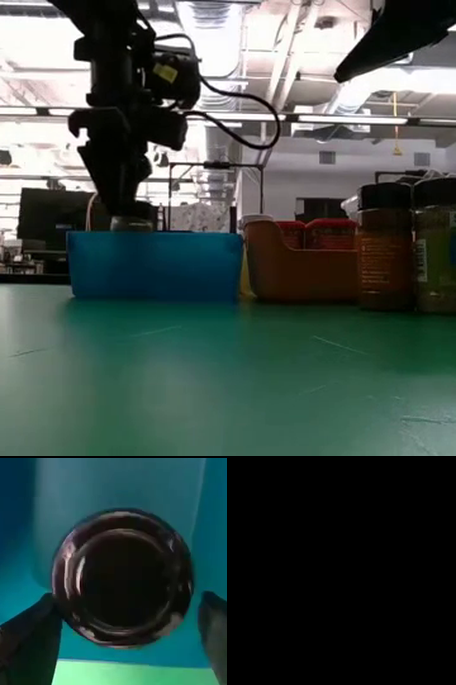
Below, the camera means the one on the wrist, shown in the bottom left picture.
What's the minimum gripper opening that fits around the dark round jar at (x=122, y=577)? 46 mm
